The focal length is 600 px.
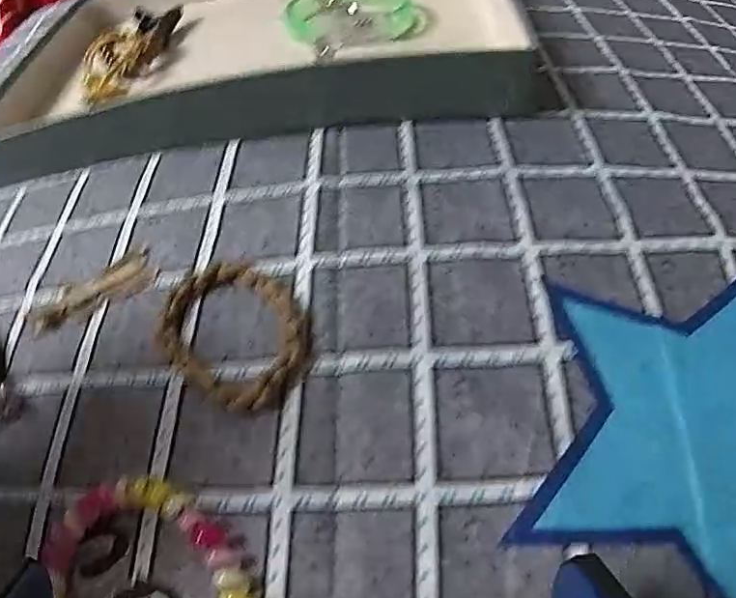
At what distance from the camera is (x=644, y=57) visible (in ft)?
0.94

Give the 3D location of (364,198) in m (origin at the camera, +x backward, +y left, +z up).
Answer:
(-0.226, 0.001, 0.038)

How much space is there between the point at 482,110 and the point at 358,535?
18.6cm

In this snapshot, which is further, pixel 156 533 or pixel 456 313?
pixel 456 313

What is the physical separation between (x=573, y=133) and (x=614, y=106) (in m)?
0.04

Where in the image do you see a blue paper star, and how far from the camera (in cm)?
(693,440), 15.0 cm

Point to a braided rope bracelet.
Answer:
[240,338]

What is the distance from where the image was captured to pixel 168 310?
19.5 cm

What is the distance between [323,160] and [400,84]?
0.05 m

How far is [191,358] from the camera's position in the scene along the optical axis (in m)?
0.18

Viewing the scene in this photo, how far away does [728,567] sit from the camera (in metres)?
0.12

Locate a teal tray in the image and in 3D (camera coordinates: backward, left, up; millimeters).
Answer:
(278, 106), at (-248, 37, 84)

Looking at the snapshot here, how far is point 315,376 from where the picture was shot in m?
0.18

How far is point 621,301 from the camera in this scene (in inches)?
7.21

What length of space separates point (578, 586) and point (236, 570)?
0.278 ft

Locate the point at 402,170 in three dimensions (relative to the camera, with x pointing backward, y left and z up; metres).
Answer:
(-0.234, -0.014, 0.051)

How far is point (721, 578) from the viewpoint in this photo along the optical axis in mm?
124

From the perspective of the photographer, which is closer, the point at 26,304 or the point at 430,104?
the point at 26,304

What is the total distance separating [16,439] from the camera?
0.17 m

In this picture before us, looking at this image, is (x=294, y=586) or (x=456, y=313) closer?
(x=294, y=586)
